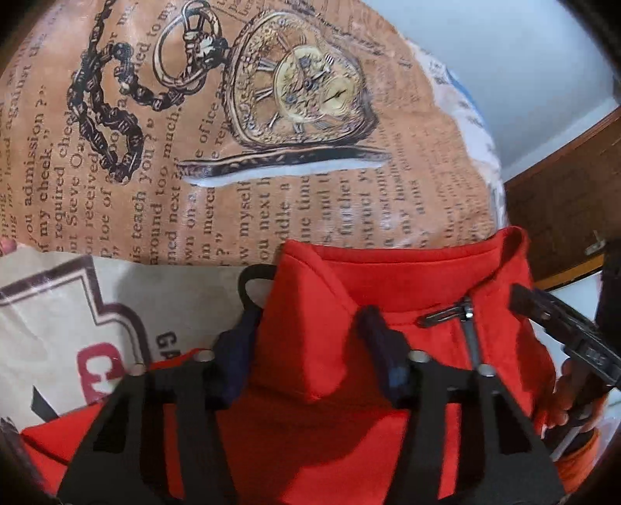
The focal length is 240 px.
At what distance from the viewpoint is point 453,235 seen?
114 millimetres

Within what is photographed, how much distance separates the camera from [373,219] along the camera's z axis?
0.109m

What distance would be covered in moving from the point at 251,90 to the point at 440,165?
4.72 inches

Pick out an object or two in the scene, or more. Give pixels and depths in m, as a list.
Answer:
- bed cover [240,186]: 0.107 m
- red jacket [330,342]: 0.089 m

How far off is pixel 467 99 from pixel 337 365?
0.963 feet

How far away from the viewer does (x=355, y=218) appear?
10.8 centimetres

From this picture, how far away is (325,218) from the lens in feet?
0.351

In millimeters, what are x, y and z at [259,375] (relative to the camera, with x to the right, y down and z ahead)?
(-21, 52, 88)

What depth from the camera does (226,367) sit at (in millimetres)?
69

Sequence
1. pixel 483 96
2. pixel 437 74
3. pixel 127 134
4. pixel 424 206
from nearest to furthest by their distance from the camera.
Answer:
pixel 127 134
pixel 424 206
pixel 437 74
pixel 483 96

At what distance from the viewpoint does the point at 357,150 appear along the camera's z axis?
120 millimetres

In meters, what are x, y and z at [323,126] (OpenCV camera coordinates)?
(0.008, -0.072, 0.125)

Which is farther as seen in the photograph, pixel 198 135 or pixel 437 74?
pixel 437 74

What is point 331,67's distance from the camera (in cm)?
12.5

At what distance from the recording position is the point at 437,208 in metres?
0.116

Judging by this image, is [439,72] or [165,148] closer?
[165,148]

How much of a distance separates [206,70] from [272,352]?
0.131 meters

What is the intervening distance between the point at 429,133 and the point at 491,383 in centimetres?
15.7
